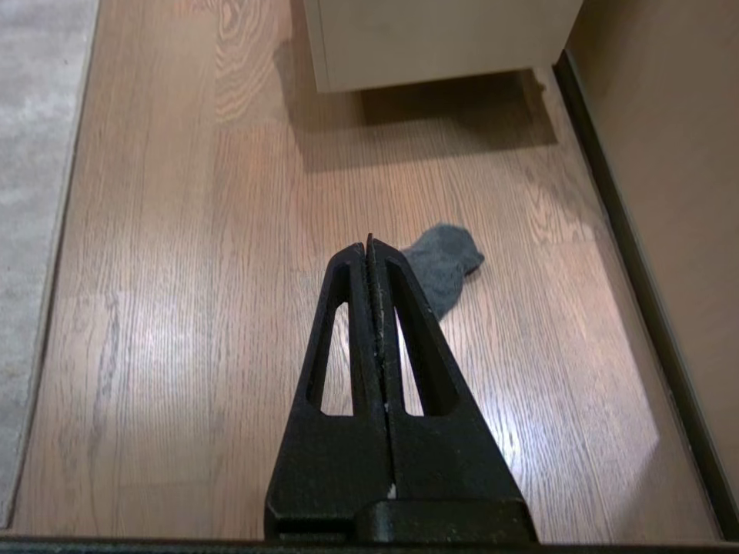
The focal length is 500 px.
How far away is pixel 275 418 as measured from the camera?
679mm

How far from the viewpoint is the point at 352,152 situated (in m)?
0.87

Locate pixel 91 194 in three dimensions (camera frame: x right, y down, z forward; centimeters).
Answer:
(-49.7, -14.8, 83.6)

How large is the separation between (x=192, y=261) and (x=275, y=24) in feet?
1.80

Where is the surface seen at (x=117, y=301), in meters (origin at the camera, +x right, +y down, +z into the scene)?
(-0.406, 0.038, 0.759)

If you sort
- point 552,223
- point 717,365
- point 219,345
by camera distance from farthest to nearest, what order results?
point 552,223 > point 219,345 > point 717,365

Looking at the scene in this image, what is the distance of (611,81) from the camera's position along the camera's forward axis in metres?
0.77

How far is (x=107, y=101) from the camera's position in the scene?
0.92 metres

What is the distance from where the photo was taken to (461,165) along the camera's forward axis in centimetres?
86.2

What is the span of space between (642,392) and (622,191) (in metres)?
0.30

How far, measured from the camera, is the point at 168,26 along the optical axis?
1.00 m

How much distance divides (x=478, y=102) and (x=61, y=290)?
31.30 inches

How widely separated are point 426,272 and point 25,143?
2.582 ft

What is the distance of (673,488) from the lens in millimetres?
666

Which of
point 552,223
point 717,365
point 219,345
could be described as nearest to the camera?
point 717,365

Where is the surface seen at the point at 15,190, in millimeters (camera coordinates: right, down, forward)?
(-642, -157, 834)

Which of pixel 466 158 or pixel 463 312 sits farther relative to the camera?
pixel 466 158

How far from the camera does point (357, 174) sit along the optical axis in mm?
851

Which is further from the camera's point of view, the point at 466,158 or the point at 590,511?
the point at 466,158

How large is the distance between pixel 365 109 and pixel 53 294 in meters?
0.63

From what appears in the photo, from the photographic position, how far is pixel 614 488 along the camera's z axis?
664 millimetres

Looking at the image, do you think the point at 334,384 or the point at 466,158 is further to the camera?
the point at 466,158

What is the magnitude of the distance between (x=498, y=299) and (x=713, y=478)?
33.9cm
